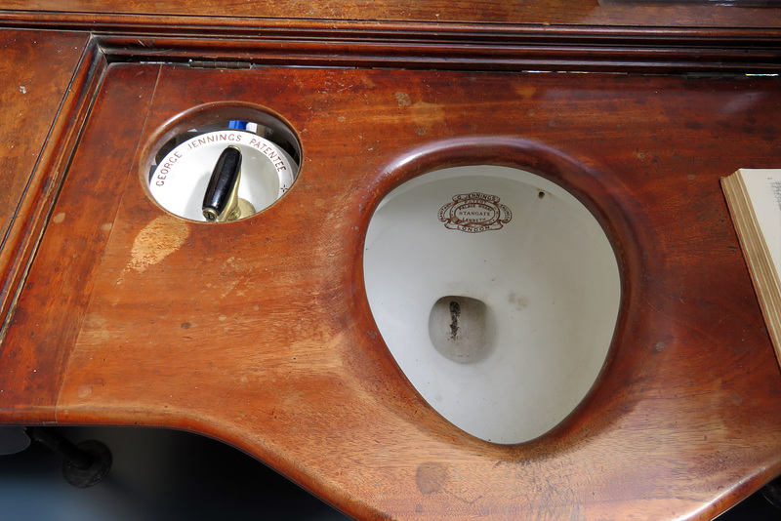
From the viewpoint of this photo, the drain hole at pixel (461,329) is 0.775 meters away.
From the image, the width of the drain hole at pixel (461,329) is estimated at 0.083 meters.
